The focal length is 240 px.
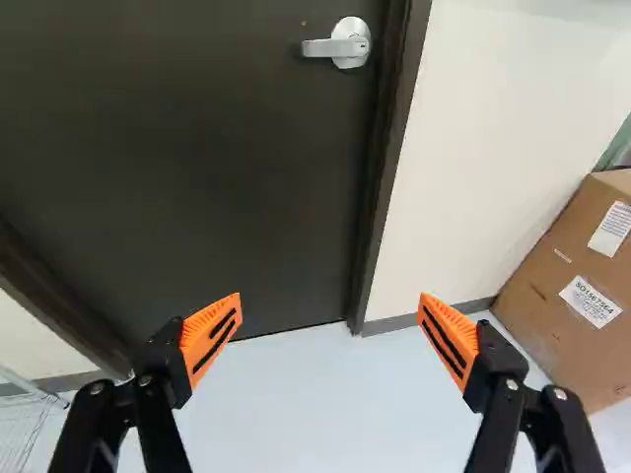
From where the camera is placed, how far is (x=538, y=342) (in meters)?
0.917

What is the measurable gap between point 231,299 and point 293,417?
842 mm

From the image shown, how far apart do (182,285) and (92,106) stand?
1.596 ft

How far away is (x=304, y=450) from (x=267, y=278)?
560 millimetres

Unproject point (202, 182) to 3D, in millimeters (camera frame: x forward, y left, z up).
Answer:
(554, 287, 148)

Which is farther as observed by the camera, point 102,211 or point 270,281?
point 270,281

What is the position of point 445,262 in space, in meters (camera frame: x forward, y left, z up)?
(0.822, -0.425, -0.060)

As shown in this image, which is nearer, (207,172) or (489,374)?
(489,374)

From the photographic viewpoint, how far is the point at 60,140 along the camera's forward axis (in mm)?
458

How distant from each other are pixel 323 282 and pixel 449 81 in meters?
0.657

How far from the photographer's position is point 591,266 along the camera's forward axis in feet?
2.394

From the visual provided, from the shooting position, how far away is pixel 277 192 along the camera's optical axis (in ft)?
1.984

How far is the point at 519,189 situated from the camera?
67.6cm

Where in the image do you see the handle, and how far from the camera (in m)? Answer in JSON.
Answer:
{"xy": [340, 45], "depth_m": 0.398}

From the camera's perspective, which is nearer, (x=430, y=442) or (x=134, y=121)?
(x=134, y=121)

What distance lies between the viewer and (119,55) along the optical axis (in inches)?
15.63

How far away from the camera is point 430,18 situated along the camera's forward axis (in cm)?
38.9

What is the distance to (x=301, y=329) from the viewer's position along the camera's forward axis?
105.6 cm
